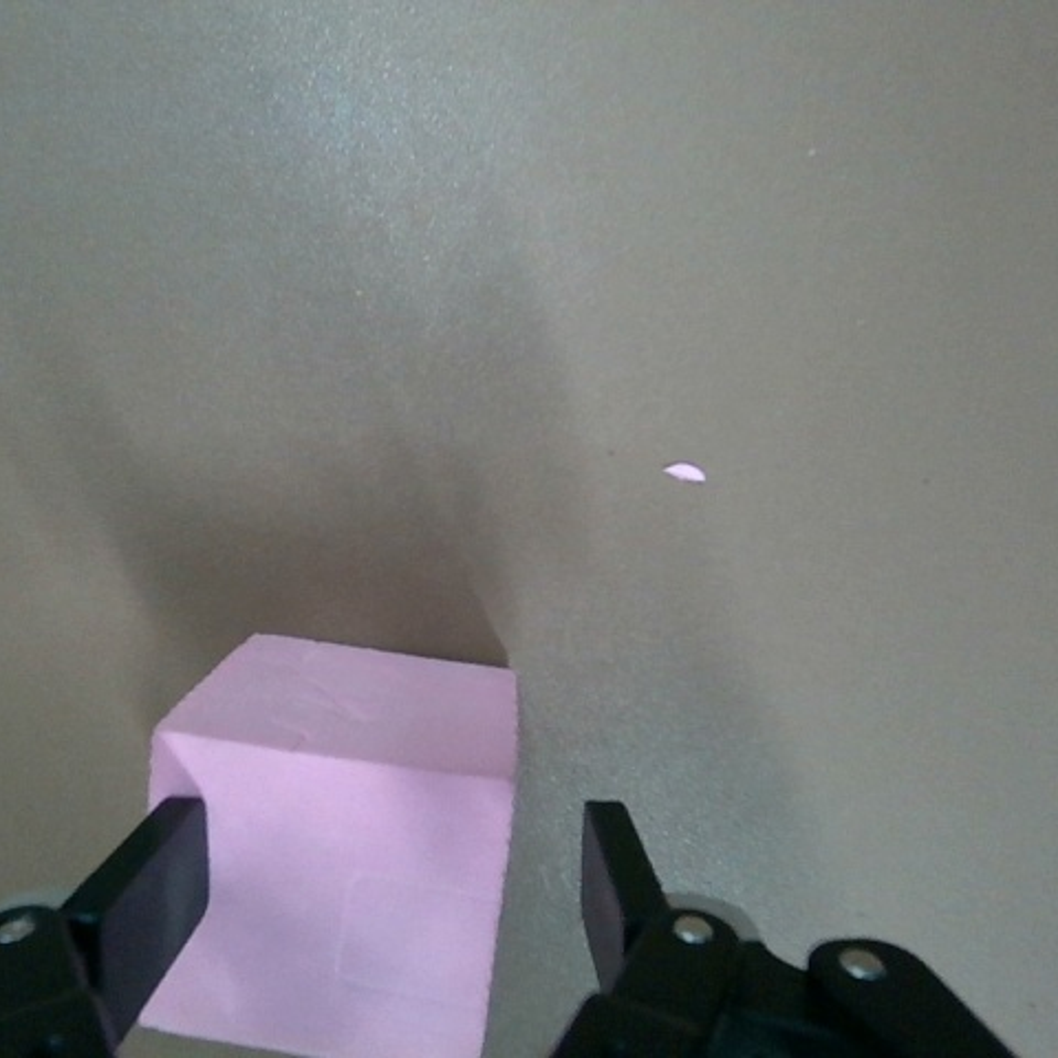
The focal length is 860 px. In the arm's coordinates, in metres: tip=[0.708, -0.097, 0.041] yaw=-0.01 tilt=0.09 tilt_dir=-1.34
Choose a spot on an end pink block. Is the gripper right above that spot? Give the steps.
End pink block: pixel (349, 770)
Where the gripper would land: (394, 861)
Error right in the image: about -0.006 m
Error up in the image: about 0.026 m
Image right, in the arm's axes = (cos(yaw), sin(yaw)) = (cos(-0.01), sin(-0.01)) = (1.000, -0.010)
Image up, in the arm's axes = (-sin(yaw), cos(yaw)) = (0.010, 1.000)
Move = error right * image right + error up * image up = -0.006 * (1.000, -0.010) + 0.026 * (0.010, 1.000) = (-0.006, 0.026) m
Target = tip + move = (0.708, -0.097) + (-0.006, 0.026) = (0.702, -0.071) m
Distance to move = sqrt((-0.006)^2 + 0.026^2) = 0.027 m
Lined up (within 0.02 m)? 0.027 >= 0.02, so no
